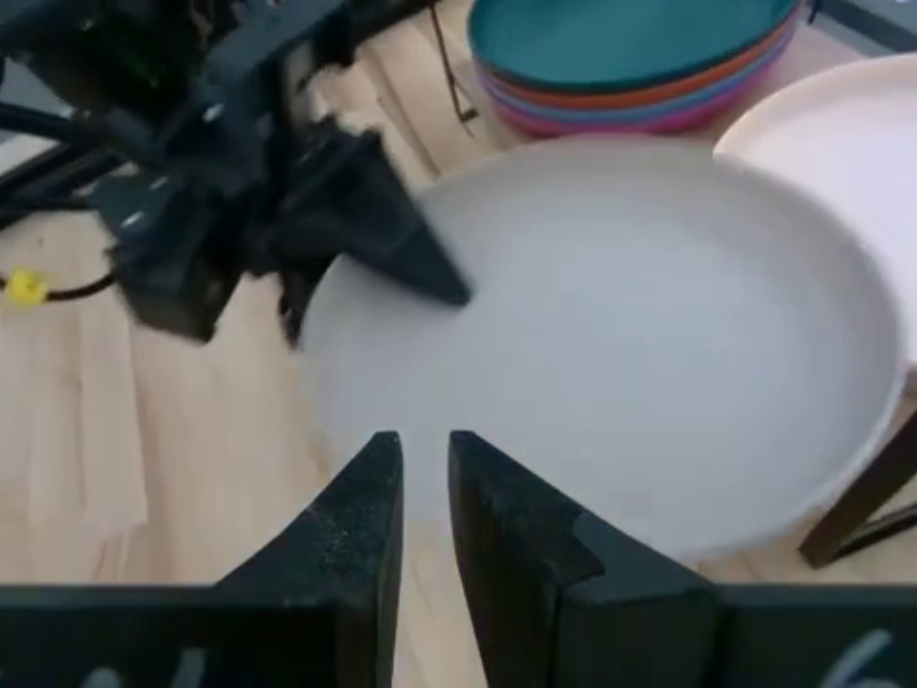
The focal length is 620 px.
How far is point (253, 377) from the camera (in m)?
0.447
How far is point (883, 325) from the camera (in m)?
0.198
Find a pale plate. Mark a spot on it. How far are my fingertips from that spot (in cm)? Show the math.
Where the fingertips would meet: at (434, 454), depth ≈ 10.9 cm
Pale plate: at (688, 264), depth ≈ 24.7 cm
Forward = object depth − fingertip depth = 24.7 − 10.9 = 13.8 cm
Right of the fingertips ≈ 11.5 cm
Down from the fingertips ≈ -5.2 cm
Distance = √(forward² + right² + down²) = √(13.8² + 11.5² + (-5.2)²) = 18.7 cm
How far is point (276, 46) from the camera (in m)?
0.208
